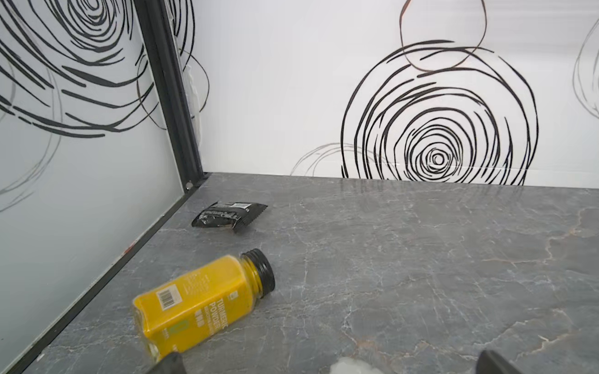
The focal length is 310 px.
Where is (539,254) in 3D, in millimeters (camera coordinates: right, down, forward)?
(260, 68, 306)

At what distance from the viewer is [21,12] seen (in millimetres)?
320

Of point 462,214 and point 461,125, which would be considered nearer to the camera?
point 462,214

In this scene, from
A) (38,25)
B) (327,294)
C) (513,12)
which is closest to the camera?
(327,294)

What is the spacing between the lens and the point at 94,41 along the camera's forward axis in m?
0.395

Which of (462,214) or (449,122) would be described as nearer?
(462,214)

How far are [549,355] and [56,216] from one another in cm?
47.6

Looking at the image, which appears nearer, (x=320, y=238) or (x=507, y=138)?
(x=320, y=238)

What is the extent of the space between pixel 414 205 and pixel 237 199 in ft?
0.811

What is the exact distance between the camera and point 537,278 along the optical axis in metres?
0.278

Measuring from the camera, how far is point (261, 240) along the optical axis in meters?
0.365

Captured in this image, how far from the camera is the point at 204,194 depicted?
46.7cm

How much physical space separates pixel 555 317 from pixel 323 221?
0.807 feet

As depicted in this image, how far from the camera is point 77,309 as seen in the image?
32.9 cm

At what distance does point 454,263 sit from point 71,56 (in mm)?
468

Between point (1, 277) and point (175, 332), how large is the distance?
7.55 inches

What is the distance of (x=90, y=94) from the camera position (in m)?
0.392

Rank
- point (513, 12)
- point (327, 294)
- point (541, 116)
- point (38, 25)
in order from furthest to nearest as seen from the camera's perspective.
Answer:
point (541, 116) → point (513, 12) → point (38, 25) → point (327, 294)

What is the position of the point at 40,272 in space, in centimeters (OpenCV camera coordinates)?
(-25.6, 8.0, 33.5)

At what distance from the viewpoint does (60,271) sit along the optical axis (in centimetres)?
35.3

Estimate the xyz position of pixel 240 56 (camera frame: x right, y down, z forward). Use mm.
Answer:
(-86, -185, 477)

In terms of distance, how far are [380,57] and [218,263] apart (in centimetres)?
34.3

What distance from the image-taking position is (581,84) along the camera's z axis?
0.389 metres
